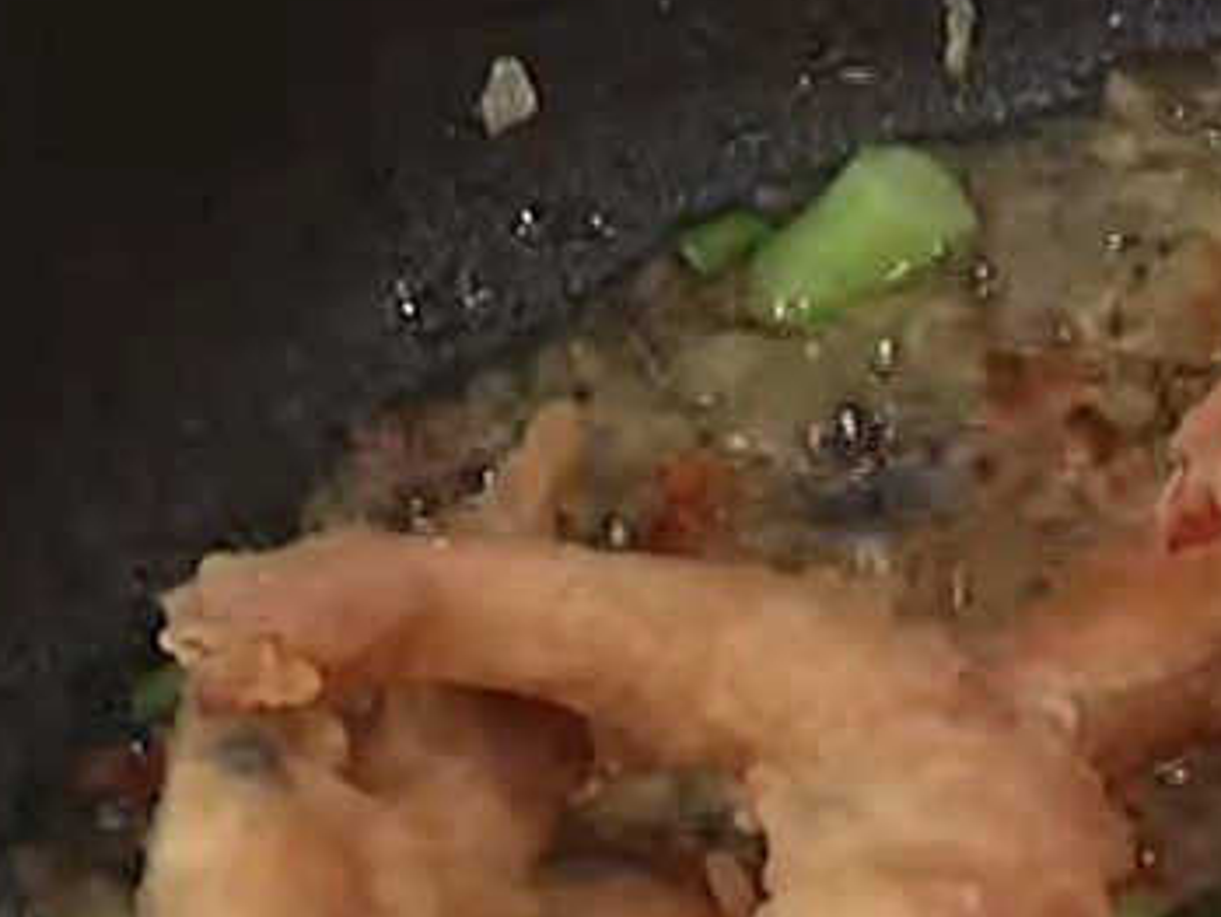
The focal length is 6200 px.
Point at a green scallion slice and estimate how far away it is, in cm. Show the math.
Position in the image: (858, 236)
Opposite edges: (750, 306), (953, 180)
Size in the image = √((953 - 750)² + (306 - 180)²) = 239 px
Real size ≈ 2.0 cm
Depth = focal length × real size / size in the image = 6200 × 2.0 / 239 = 51.9 cm
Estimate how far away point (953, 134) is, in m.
0.536
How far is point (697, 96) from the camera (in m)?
0.533
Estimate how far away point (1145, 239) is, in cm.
52.2
